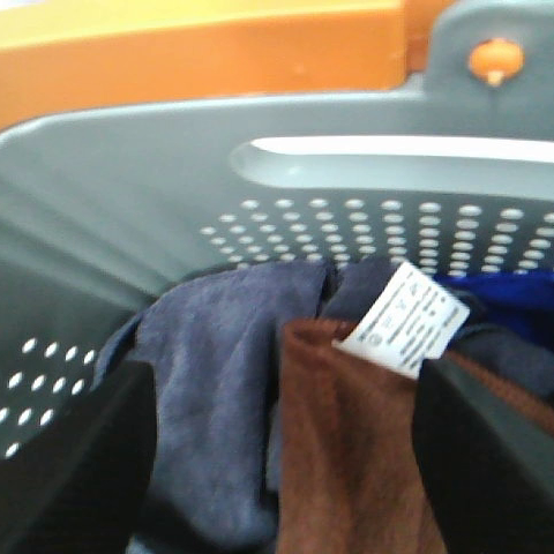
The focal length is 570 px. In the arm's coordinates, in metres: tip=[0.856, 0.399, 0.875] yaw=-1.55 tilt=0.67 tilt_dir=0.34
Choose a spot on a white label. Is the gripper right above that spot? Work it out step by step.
White label: at (401, 320)
Where the gripper would land: (314, 403)
Gap right in the image ≈ 0.025 m
Gap up in the image ≈ 0.024 m
Image right, in the arm's axes = (cos(yaw), sin(yaw)) = (cos(-1.55), sin(-1.55)) = (0.021, -1.000)
Image up, in the arm's axes = (-sin(yaw), cos(yaw)) = (1.000, 0.021)
Move = gap right · image right + gap up · image up = 0.025 · (0.021, -1.000) + 0.024 · (1.000, 0.021) = (0.025, -0.024) m
Goal = tip + move = (0.856, 0.399) + (0.025, -0.024) = (0.881, 0.375) m
Distance to move = √(0.025² + (-0.024)²) = 0.035 m
Lined up (within 0.02 m)? 0.035 ≥ 0.02, so no
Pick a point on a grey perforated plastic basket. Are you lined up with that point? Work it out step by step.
Grey perforated plastic basket: at (90, 221)
Where the gripper would land: (314, 403)
Gap right in the image ≈ -0.061 m
Gap up in the image ≈ 0.050 m
Image right, in the arm's axes = (cos(yaw), sin(yaw)) = (cos(-1.55), sin(-1.55)) = (0.021, -1.000)
Image up, in the arm's axes = (-sin(yaw), cos(yaw)) = (1.000, 0.021)
Move = gap right · image right + gap up · image up = -0.061 · (0.021, -1.000) + 0.050 · (1.000, 0.021) = (0.049, 0.062) m
Goal = tip + move = (0.856, 0.399) + (0.049, 0.062) = (0.905, 0.461) m
Distance to move = √(0.049² + 0.062²) = 0.079 m
Lined up (within 0.02 m)? 0.079 ≥ 0.02, so no
